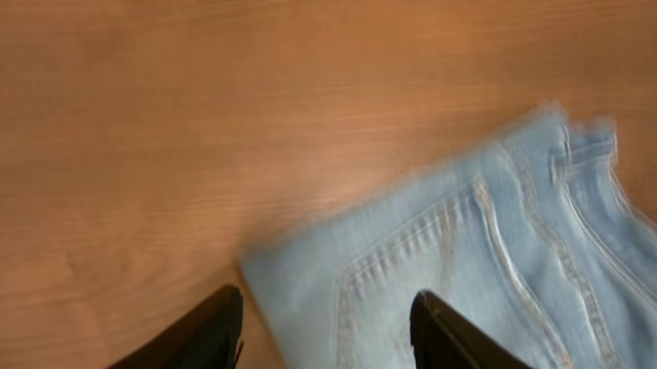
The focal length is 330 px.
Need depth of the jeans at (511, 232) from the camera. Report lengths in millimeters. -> 292
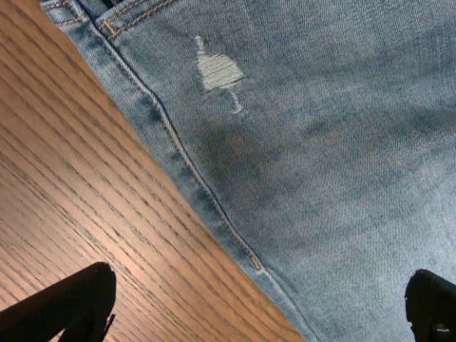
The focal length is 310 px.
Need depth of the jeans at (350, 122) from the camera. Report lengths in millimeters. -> 163
